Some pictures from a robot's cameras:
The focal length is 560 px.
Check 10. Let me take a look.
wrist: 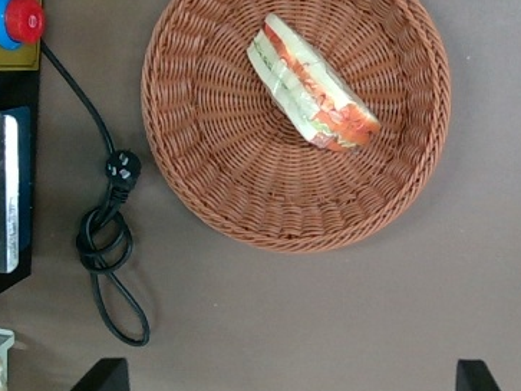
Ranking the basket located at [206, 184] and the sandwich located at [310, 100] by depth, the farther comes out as the basket.
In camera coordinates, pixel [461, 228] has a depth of 57 centimetres.
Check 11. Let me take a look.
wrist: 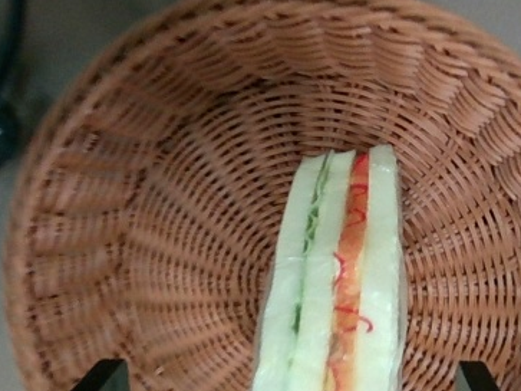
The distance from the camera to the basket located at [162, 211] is 31 centimetres.
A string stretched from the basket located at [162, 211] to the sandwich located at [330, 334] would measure 14 centimetres.
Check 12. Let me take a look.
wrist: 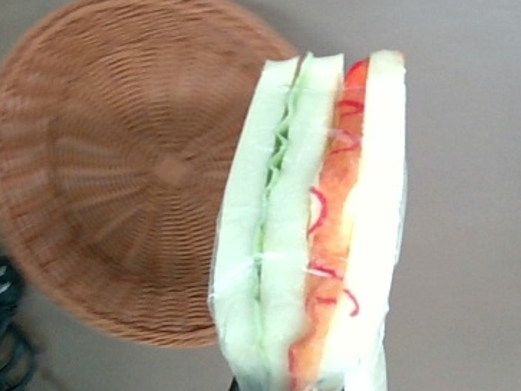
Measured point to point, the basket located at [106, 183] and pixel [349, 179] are 39 centimetres apart.
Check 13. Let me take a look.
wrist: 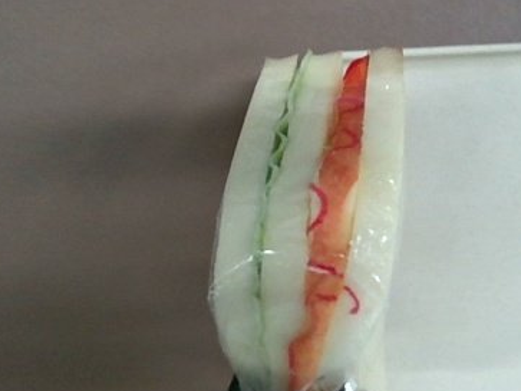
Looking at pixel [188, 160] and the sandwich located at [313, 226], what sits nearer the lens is the sandwich located at [313, 226].
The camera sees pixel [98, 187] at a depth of 29 centimetres.
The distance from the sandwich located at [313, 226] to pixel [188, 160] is 14 centimetres.
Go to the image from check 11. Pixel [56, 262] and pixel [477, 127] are 22 centimetres apart.
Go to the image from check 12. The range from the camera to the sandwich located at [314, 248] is 14 centimetres.
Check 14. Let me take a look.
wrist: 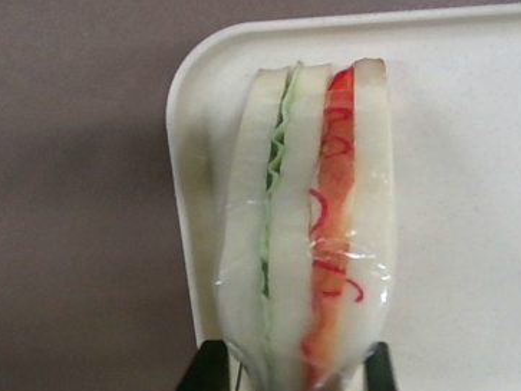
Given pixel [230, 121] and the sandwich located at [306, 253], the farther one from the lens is pixel [230, 121].
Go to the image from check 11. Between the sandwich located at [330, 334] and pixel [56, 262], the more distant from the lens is pixel [56, 262].
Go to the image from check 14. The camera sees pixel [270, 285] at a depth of 15 centimetres.
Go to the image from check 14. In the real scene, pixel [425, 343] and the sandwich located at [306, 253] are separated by 10 centimetres, point to point.
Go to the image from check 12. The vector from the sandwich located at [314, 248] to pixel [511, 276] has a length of 40 centimetres.
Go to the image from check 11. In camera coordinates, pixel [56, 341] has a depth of 30 centimetres.
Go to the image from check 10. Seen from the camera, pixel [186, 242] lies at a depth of 64 centimetres.
